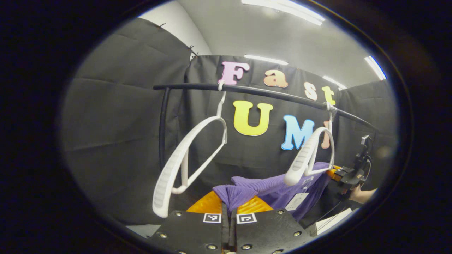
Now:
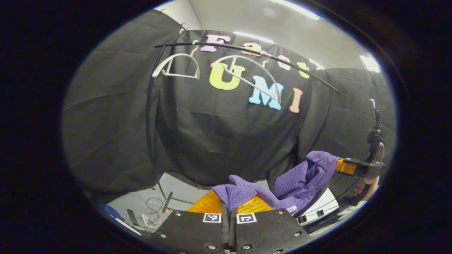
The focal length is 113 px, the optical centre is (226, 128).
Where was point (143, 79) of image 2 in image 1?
[154, 123]
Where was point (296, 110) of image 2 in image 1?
[327, 145]
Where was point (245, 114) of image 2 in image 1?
[277, 163]
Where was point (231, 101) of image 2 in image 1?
[261, 149]
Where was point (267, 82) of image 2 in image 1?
[298, 121]
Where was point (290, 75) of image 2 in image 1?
[318, 107]
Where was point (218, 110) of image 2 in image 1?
[247, 161]
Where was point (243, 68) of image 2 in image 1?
[271, 106]
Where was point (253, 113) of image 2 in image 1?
[285, 160]
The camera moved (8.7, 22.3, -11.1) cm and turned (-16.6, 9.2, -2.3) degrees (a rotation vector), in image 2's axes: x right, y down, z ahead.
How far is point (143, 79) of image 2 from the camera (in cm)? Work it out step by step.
In image 1: (154, 123)
Lens distortion: too large to triangulate
Estimated depth ≈ 67.5 cm
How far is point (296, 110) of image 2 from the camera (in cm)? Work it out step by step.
In image 1: (327, 145)
Lens distortion: too large to triangulate
Estimated depth ≈ 108.7 cm
